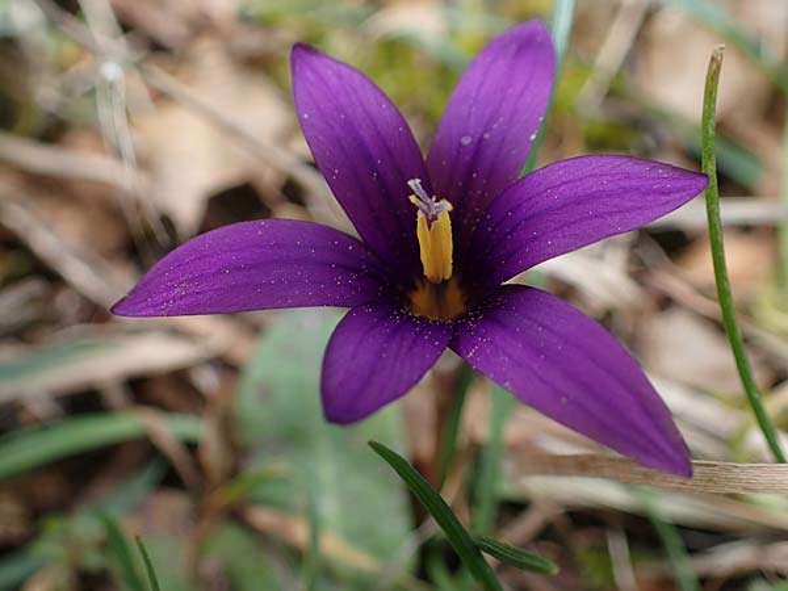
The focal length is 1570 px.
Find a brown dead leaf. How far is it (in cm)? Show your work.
Pixel: (201, 142)
Edges: (164, 210), (248, 68)
Size in the image = sqrt((248 - 164)**2 + (210 - 68)**2) = 165 px
Real size ~ 1.4 cm
Depth = focal length * real size / size in the image = 1570 * 1.4 / 165 = 13.3 cm
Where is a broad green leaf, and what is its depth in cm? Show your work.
Pixel: (317, 441)
Edges: (264, 331), (382, 562)
Size in the image = sqrt((382 - 264)**2 + (562 - 331)**2) = 259 px
Real size ~ 1.7 cm
Depth = focal length * real size / size in the image = 1570 * 1.7 / 259 = 10.3 cm
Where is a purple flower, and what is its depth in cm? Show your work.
Pixel: (444, 252)
Edges: (171, 252), (659, 399)
Size in the image = sqrt((659 - 171)**2 + (399 - 252)**2) = 510 px
Real size ~ 2.6 cm
Depth = focal length * real size / size in the image = 1570 * 2.6 / 510 = 8.0 cm
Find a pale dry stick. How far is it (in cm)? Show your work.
Pixel: (240, 134)
Edges: (139, 65), (332, 198)
Size in the image = sqrt((332 - 139)**2 + (198 - 65)**2) = 234 px
Real size ~ 1.7 cm
Depth = focal length * real size / size in the image = 1570 * 1.7 / 234 = 11.4 cm
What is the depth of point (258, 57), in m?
0.14
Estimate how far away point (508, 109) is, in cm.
8.4
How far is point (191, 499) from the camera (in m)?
0.11
